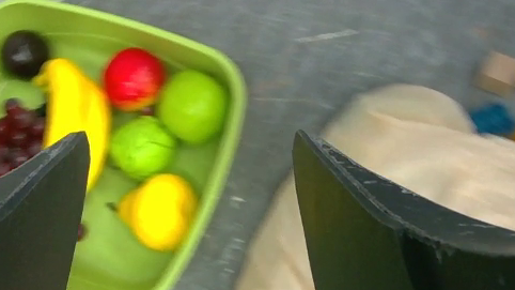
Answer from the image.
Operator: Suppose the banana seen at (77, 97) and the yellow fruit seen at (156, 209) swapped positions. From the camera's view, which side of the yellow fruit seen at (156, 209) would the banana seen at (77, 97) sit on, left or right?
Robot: right
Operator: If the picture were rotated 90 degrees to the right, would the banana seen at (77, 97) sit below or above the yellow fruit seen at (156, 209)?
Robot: above
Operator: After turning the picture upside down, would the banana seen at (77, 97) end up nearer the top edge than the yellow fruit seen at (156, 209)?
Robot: no
